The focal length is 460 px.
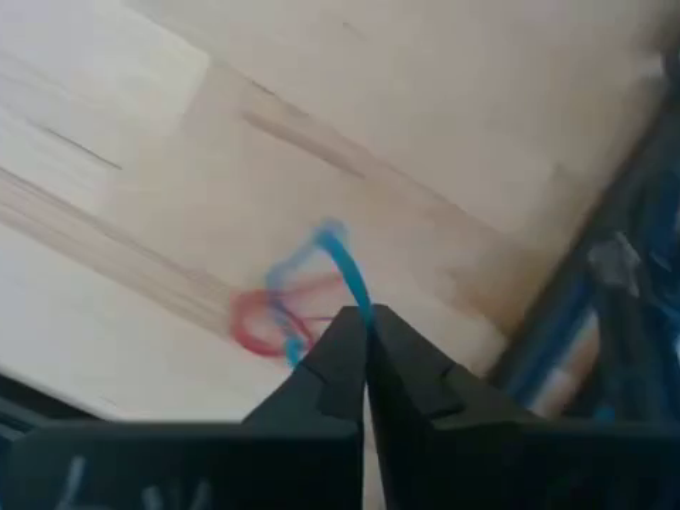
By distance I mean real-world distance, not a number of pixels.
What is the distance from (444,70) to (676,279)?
161 millimetres

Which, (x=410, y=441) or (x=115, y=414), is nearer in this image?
(x=410, y=441)

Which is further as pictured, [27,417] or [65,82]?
[27,417]

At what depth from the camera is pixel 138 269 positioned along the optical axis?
21.9cm

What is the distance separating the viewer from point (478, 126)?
0.233 m

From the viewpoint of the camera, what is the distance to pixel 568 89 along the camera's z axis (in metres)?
0.237

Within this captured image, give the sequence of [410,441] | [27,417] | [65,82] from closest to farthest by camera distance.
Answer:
1. [410,441]
2. [65,82]
3. [27,417]

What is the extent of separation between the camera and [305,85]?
0.709 feet

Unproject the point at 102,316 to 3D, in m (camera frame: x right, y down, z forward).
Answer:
(-0.117, 0.030, 0.221)

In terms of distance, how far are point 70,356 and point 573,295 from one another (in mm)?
257

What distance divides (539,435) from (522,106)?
22.7 centimetres

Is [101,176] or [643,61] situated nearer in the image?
[101,176]

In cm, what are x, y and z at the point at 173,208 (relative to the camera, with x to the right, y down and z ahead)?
(-8.0, -2.2, 21.7)

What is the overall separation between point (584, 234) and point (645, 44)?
99 millimetres

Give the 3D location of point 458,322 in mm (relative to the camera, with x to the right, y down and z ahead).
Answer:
(63, 36, 251)

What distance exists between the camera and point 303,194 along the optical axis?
225 mm

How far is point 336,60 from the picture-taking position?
216mm

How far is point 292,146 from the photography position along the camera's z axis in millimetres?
220

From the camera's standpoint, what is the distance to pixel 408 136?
0.228 meters

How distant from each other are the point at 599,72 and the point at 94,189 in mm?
256

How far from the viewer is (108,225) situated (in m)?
0.213

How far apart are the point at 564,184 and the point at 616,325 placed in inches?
2.99

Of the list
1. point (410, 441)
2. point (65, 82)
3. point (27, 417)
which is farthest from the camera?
point (27, 417)
